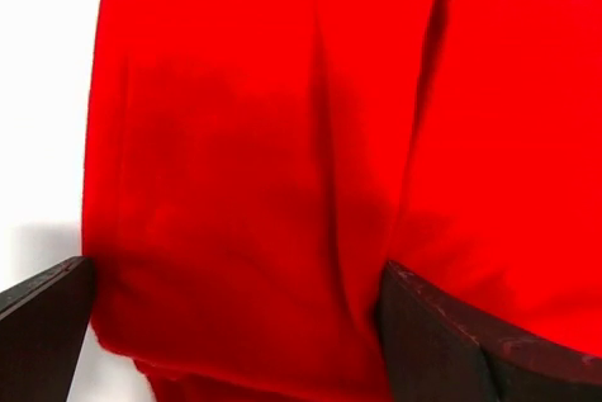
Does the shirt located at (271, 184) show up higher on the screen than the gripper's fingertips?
Yes.

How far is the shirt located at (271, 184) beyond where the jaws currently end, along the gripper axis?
1.1cm.

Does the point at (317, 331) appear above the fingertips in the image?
No.

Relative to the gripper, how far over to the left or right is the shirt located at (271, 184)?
Right by 1.2cm.

